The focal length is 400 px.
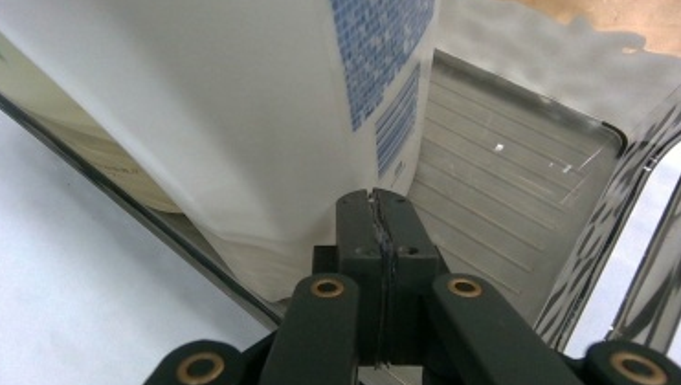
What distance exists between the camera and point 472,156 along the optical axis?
178 mm

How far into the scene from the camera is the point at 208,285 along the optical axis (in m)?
0.161

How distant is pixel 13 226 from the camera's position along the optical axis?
181mm

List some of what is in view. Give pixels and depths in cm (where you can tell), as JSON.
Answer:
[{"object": "white bottle", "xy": [224, 99]}, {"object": "ribbed tray floor", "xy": [505, 189], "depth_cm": 16.9}]

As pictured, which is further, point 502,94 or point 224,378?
point 502,94

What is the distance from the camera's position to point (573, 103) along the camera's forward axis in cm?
18.0

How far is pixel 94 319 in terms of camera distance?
0.159 m

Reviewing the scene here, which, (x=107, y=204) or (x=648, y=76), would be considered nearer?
(x=648, y=76)

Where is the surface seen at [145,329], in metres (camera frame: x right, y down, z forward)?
(-0.077, 0.054, 0.156)

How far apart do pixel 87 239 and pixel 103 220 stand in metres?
0.010

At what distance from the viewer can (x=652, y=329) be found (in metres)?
0.078

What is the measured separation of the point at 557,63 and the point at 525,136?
0.032 metres

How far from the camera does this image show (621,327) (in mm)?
88

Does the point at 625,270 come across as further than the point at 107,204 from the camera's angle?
No

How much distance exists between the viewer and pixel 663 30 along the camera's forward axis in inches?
5.42

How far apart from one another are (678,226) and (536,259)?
0.221ft

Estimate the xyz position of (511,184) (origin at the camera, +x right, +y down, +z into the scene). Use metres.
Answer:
(0.072, -0.003, 0.170)

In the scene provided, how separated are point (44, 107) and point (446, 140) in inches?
5.84
